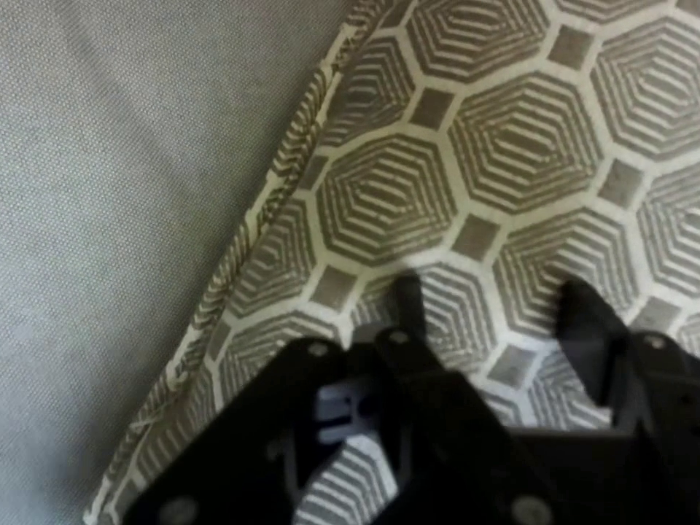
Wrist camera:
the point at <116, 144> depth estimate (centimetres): 23.0
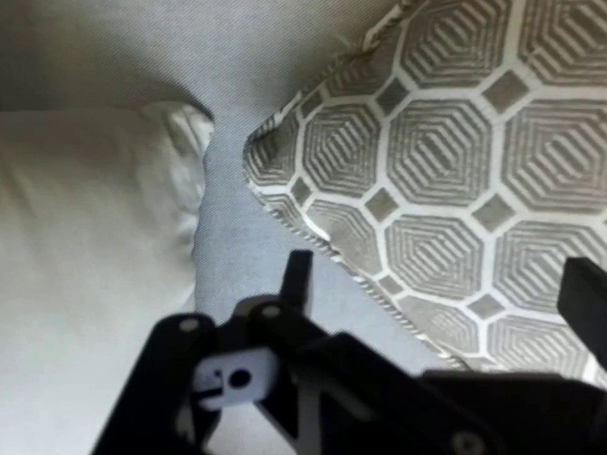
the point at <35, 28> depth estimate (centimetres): 28.4
